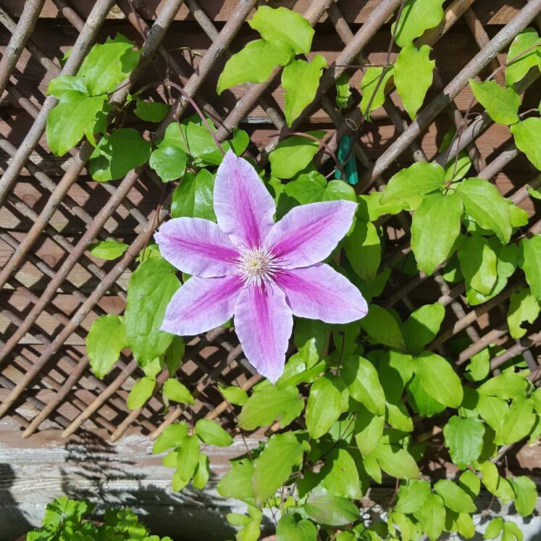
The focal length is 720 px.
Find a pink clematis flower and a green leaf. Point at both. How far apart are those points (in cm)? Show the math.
Pink clematis flower: at (258, 268), depth ≈ 47.4 cm
Green leaf: at (149, 308), depth ≈ 54.2 cm
Difference in the image plane ≈ 8.8 cm
Depth difference = 54.2 − 47.4 = 6.8 cm
Total distance = √(difference in the image plane² + depth difference²) = √(8.8² + 6.8²) = 11.1 cm
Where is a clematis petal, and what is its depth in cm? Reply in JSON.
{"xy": [263, 328], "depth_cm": 47.1}
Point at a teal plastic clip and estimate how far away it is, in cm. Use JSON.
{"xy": [350, 163], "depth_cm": 58.8}
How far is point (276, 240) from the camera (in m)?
0.47
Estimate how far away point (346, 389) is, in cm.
59.8
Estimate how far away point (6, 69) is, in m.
0.56
